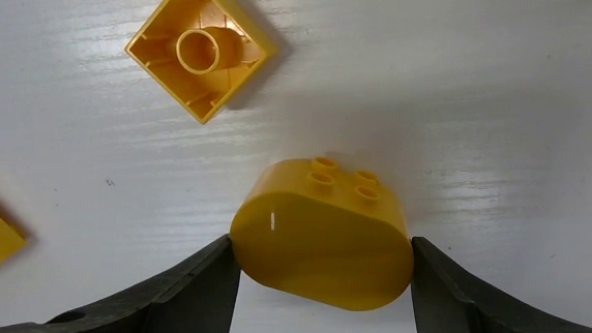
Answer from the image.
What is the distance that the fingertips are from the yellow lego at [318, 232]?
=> 20 mm
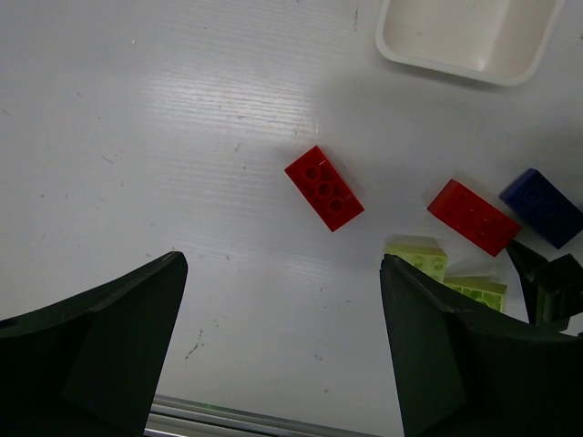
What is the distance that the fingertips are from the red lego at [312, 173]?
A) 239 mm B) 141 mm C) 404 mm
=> B) 141 mm
